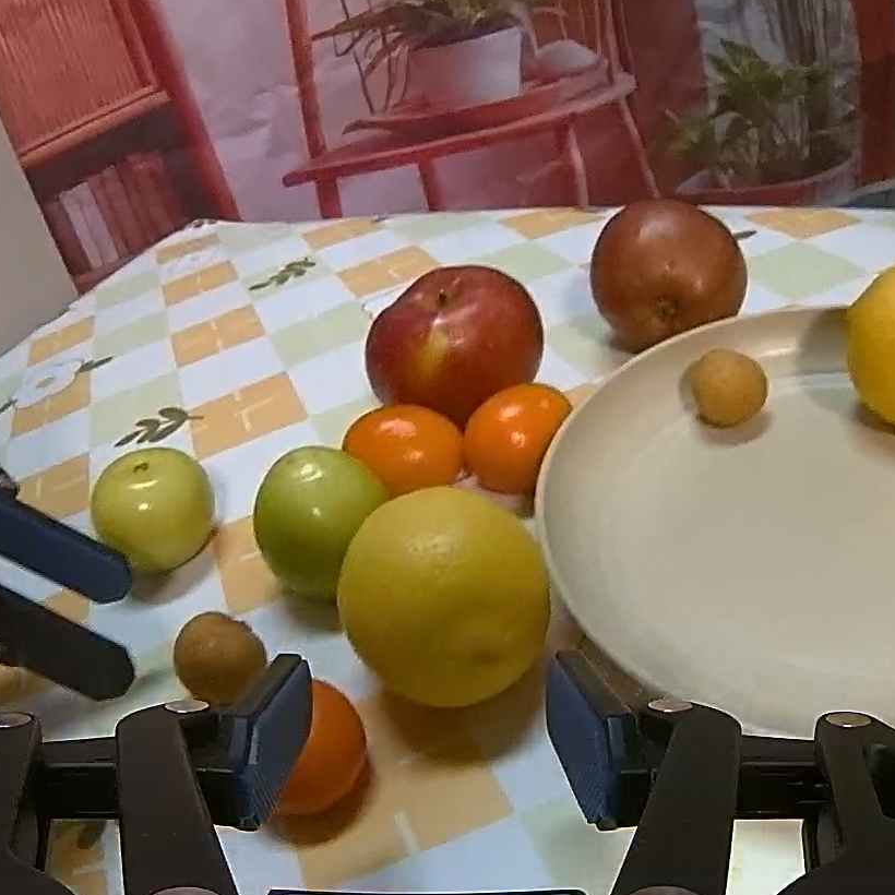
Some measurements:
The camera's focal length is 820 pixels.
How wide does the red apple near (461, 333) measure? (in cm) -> I'd say 6.6 centimetres.
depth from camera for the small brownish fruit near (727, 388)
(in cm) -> Close to 26.2 centimetres.
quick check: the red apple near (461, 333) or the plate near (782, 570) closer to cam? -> It looks like the plate is nearer.
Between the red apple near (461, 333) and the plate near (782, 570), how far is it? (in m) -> That's roughly 0.135 metres.
